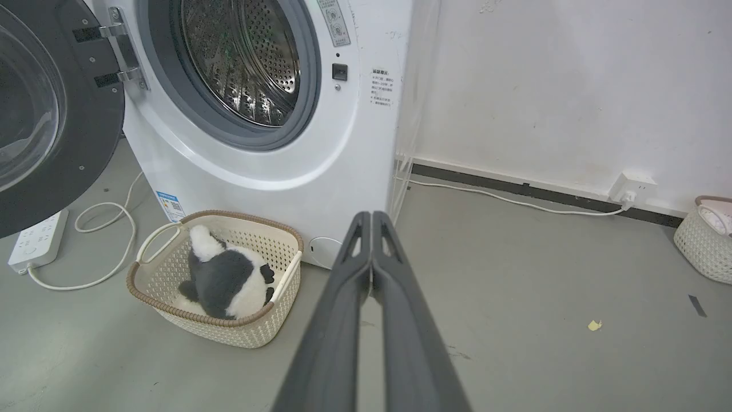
How far would I have to move to get from pixel column 59, row 80 to pixel column 564, row 32 in a straight line in cm? Format: JSON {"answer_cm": 105.7}
Which sits closer to the camera, pixel column 59, row 21 or pixel column 498, row 79, in this frame? Format: JSON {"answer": "pixel column 59, row 21"}
What distance separates pixel column 575, row 206 from the camera in cm? Format: JSON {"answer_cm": 94.4}
How far away does pixel column 137, row 232 sit from the point where this was shot in cm? Format: JSON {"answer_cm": 79.1}
